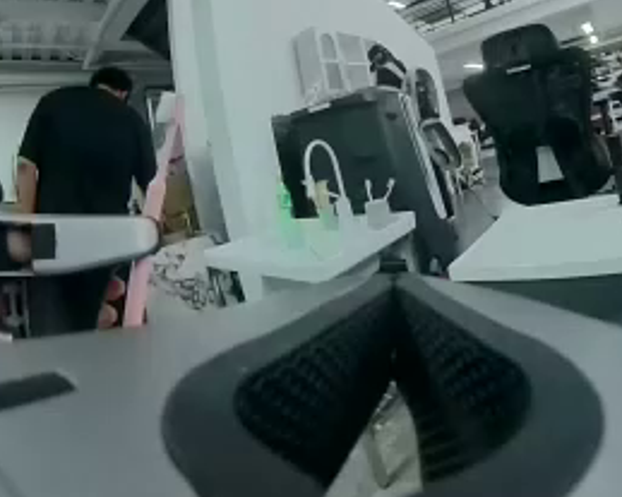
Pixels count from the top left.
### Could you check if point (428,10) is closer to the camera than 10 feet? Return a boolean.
false

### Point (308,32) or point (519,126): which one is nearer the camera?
point (519,126)

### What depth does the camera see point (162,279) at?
about 6.0 feet

